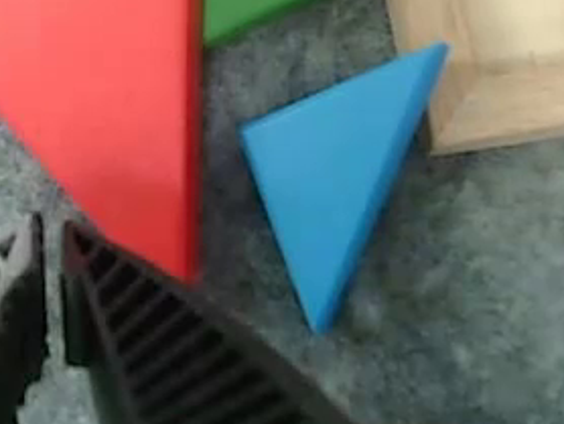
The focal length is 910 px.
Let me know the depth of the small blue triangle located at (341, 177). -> 14.0 centimetres.
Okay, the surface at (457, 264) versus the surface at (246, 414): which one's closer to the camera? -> The surface at (246, 414).
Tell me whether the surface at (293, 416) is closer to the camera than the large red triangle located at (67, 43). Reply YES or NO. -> YES.
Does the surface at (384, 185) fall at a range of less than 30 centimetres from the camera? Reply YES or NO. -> YES.
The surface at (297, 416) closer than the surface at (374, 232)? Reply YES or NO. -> YES.
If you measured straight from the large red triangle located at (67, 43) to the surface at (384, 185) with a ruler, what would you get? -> 5.3 centimetres.
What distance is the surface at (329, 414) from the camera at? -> 9.3 centimetres.
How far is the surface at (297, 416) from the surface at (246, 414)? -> 0.5 centimetres.
